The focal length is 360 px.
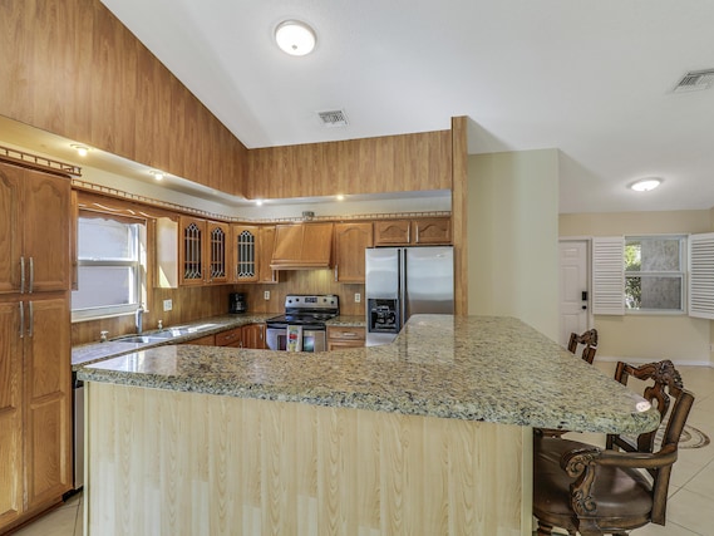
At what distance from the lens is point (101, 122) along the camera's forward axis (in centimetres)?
253

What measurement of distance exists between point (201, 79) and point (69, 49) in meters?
1.11

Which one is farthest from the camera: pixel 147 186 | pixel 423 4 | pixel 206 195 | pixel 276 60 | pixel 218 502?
pixel 206 195

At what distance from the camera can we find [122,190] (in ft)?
10.6

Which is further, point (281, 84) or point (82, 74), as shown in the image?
point (281, 84)

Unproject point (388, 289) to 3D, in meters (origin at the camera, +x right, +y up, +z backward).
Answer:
(0.32, -0.22, -3.84)

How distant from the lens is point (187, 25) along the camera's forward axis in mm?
2760

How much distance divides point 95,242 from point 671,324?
7718mm

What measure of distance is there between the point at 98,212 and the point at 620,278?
6925 millimetres

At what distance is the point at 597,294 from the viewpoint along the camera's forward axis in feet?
19.4

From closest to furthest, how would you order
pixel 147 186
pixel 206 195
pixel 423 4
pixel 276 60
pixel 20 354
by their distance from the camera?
1. pixel 20 354
2. pixel 423 4
3. pixel 276 60
4. pixel 147 186
5. pixel 206 195

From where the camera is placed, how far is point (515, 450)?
106cm

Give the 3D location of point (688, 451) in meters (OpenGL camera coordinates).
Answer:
(2.76, -1.53, -3.19)

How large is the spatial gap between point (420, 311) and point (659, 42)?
8.95 ft

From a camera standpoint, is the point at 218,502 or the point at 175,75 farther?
the point at 175,75

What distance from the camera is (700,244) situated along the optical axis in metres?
5.61

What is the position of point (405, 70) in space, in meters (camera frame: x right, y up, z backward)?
(0.40, 1.62, -3.03)

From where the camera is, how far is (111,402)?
1.34 m

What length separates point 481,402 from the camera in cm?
100

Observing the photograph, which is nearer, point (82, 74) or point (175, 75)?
point (82, 74)

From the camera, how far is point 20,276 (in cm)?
204

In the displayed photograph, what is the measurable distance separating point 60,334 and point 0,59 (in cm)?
161

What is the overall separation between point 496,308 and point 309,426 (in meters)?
3.36
